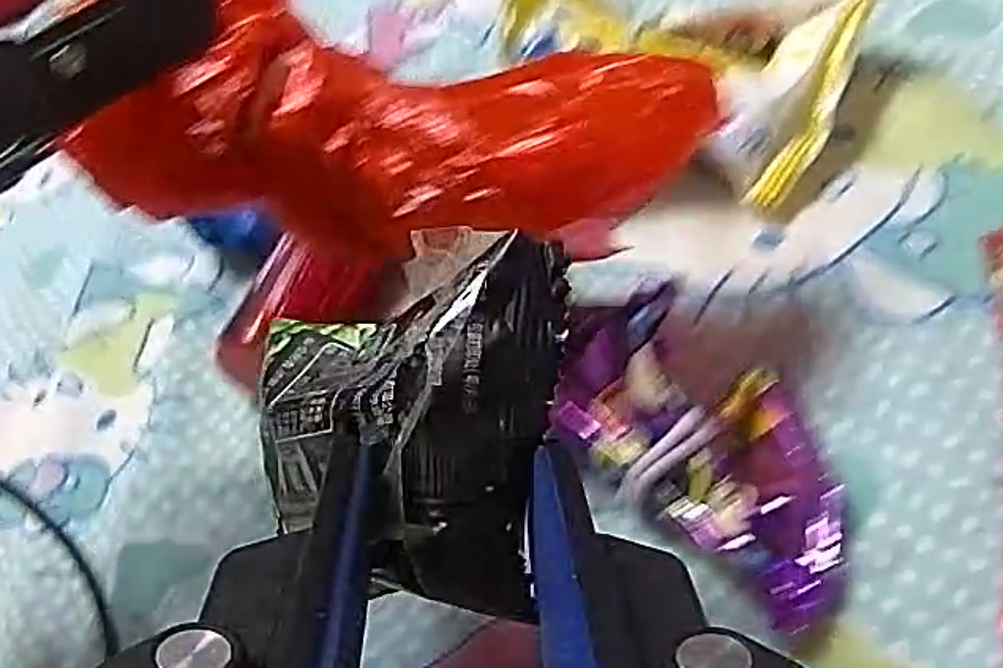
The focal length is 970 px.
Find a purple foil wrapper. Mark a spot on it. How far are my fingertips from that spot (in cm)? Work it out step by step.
Where the fingertips would meet: at (459, 499), depth ≈ 12.9 cm
Purple foil wrapper: at (735, 480), depth ≈ 17.2 cm
Ahead = object depth - fingertip depth = 17.2 - 12.9 = 4.3 cm
Right of the fingertips ≈ 5.2 cm
Down from the fingertips ≈ 1.0 cm
Total distance = √(ahead² + right² + down²) = √(4.3² + 5.2² + 1.0²) = 6.8 cm
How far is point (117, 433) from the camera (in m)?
0.273
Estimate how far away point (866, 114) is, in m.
0.248
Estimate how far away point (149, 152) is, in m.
0.187
